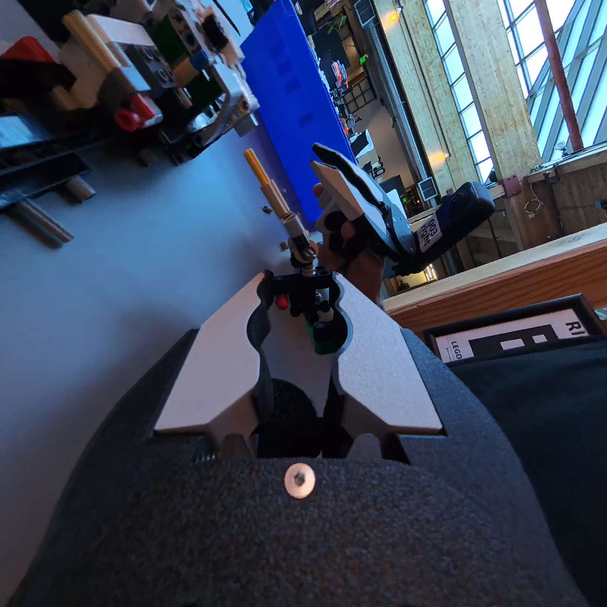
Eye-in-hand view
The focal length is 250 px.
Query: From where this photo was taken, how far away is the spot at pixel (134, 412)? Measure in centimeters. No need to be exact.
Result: 7 cm
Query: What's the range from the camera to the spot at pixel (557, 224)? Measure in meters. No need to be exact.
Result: 4.30 m
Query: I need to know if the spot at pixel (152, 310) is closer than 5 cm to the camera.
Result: No
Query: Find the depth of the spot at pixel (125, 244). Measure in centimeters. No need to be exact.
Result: 12 cm
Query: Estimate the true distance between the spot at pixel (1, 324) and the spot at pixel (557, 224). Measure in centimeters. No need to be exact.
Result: 623 cm
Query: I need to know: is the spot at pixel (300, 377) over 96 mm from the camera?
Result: Yes
